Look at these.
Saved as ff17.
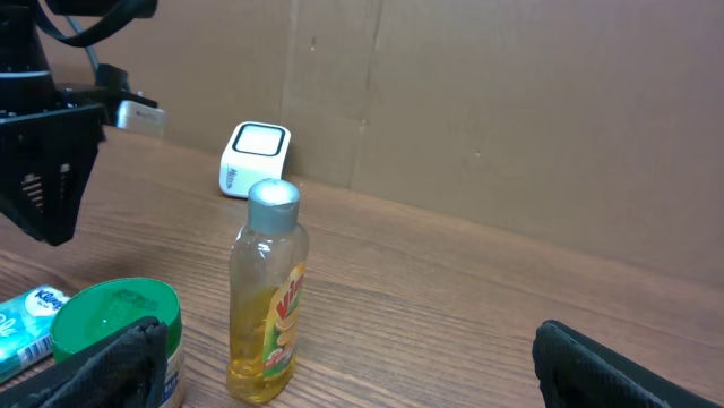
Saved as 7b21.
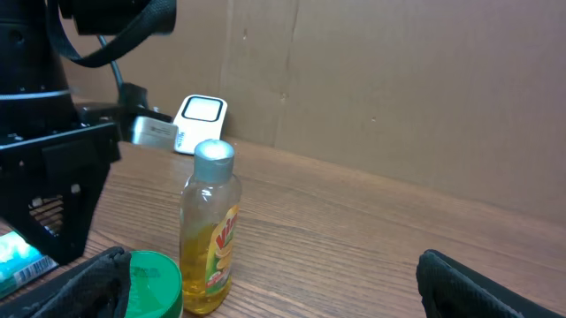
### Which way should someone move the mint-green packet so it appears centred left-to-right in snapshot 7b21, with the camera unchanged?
right

